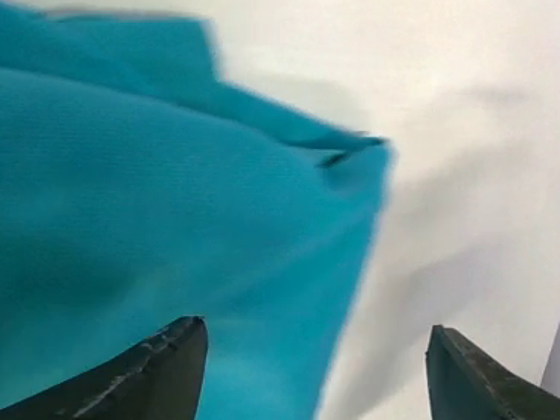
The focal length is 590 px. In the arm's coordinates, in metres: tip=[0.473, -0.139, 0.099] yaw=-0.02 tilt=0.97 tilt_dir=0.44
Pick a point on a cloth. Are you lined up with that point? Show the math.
Cloth: pixel (94, 191)
Where the gripper would land if it went straight down: (183, 271)
Error right in the picture ≈ -0.024 m
Error up in the picture ≈ 0.034 m
Picture right, in the arm's axes = (cos(yaw), sin(yaw)) = (cos(-0.02), sin(-0.02)) = (1.000, -0.020)
Picture up, in the arm's axes = (-sin(yaw), cos(yaw)) = (0.020, 1.000)
Move = error right × picture right + error up × picture up = -0.024 × (1.000, -0.020) + 0.034 × (0.020, 1.000) = (-0.023, 0.034) m
Target = tip + move = (0.473, -0.139) + (-0.023, 0.034) = (0.450, -0.105) m
Distance to move = √((-0.023)² + 0.034²) = 0.041 m
Lined up (within 0.02 m)? 0.041 ≥ 0.02, so no
